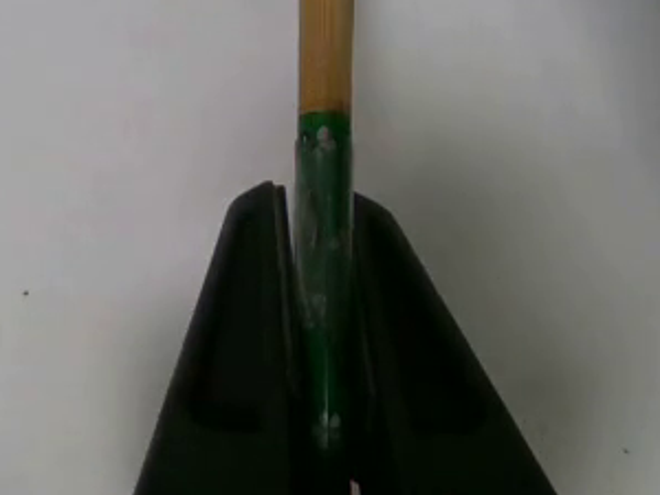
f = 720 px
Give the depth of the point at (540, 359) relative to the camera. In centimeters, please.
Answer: 19.3
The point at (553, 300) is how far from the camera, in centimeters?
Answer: 19.3
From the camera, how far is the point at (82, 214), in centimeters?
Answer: 17.3
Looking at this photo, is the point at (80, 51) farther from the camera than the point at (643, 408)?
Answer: nope
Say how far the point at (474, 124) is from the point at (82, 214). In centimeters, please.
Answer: 10.0
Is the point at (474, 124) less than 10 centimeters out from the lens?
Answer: nope
